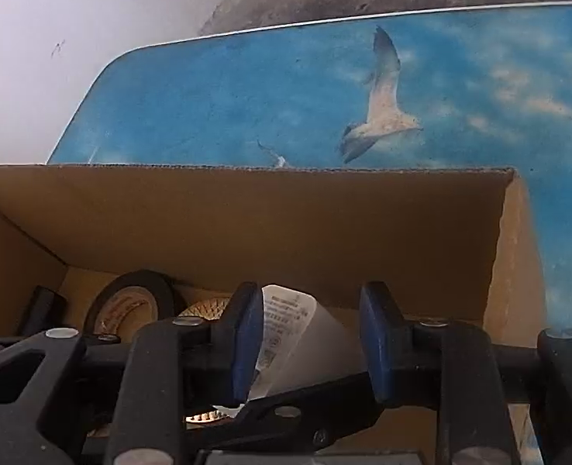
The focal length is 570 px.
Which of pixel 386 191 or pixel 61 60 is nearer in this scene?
pixel 386 191

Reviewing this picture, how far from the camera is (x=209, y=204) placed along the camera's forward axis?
20.9 cm

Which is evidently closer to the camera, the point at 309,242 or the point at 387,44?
the point at 309,242

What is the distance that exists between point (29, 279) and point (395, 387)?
303 millimetres

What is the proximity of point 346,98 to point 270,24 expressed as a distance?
92.4 cm

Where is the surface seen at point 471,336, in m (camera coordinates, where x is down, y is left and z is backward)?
(0.018, -0.030, -0.091)

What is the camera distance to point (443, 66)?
1.050ft

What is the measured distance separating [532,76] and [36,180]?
25.9 centimetres

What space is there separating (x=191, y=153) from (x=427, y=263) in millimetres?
227

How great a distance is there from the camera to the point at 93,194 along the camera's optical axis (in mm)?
241

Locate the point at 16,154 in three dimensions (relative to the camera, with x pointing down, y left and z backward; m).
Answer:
(-0.123, 0.466, -0.919)

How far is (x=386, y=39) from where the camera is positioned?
1.156 ft

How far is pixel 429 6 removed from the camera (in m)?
1.008

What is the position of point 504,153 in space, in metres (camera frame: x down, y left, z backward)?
(-0.038, -0.109, -0.273)

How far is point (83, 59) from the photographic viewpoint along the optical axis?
100.5cm

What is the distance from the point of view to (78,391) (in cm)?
8.4

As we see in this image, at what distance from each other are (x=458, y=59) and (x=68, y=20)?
0.864 metres

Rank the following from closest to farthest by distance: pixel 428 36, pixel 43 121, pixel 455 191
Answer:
pixel 455 191, pixel 428 36, pixel 43 121

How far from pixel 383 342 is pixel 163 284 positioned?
213mm

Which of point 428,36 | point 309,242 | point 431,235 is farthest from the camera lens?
point 428,36

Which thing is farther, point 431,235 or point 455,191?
point 431,235

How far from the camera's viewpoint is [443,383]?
78 mm

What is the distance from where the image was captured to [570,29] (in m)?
0.286
